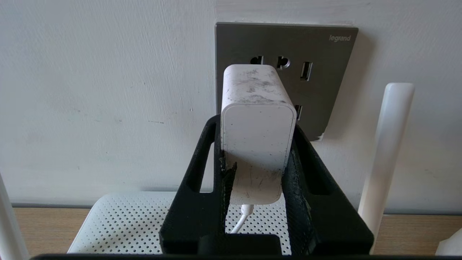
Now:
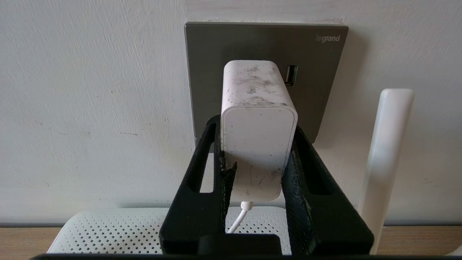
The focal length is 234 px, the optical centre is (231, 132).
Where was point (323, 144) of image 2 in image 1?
[332, 134]
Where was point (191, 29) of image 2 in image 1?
[220, 28]
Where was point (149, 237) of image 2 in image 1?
hidden
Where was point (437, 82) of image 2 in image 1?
[438, 78]
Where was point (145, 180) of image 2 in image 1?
[168, 166]
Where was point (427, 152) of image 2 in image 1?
[428, 144]
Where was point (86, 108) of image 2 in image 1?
[120, 98]
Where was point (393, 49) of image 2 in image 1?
[398, 48]
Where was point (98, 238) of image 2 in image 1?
[125, 216]
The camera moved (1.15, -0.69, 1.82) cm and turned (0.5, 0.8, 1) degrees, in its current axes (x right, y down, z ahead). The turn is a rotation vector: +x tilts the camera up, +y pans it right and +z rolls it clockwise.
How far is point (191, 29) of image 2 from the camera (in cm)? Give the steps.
Match in image 1: (220, 28)
Lens distortion: small
With the camera's turn undone = (220, 28) rotated by (-0.5, -0.8, -1) degrees = (215, 31)
Parallax in x = 215 − 191 = 24 px
Pixels from centre = 215 − 231 = -16 px
Depth = (focal length × move right − pixels from centre × move ahead) ÷ parallax = (234 × 1.15 − (-16) × 1.82) ÷ 24 = (269.1 − (-29.12)) ÷ 24 = 298.22 ÷ 24 = 12.4 cm
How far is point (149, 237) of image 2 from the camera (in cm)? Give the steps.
Match in image 1: hidden, so can't triangulate
Depth by eye ≈ 18.4 cm
